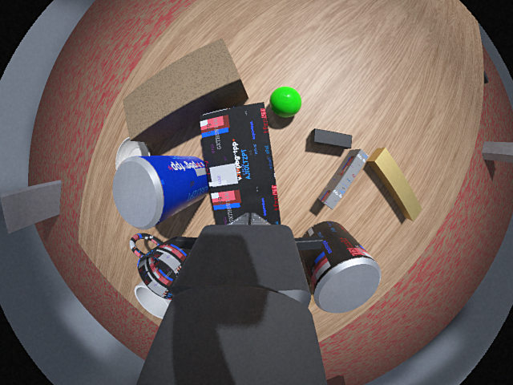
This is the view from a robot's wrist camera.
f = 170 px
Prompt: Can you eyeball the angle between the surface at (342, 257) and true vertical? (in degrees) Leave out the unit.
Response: 0

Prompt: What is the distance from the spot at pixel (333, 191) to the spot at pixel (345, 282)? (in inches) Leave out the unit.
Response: 4.1

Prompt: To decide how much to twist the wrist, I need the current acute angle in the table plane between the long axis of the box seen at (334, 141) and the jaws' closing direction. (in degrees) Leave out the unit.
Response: 6

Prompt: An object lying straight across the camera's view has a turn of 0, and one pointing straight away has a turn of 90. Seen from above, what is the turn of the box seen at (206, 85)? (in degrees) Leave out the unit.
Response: 20

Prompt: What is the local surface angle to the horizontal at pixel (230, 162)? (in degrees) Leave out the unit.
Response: 0

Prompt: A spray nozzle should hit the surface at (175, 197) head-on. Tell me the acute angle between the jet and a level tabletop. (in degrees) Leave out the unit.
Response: 0

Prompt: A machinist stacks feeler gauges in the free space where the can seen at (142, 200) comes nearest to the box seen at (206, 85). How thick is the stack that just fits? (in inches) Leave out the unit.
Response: 1.7

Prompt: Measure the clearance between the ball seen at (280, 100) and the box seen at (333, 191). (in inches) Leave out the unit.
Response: 3.4

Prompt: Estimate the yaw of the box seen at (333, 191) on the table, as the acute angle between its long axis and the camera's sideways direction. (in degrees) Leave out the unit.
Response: 56

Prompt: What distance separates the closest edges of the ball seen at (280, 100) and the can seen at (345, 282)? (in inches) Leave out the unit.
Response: 5.7

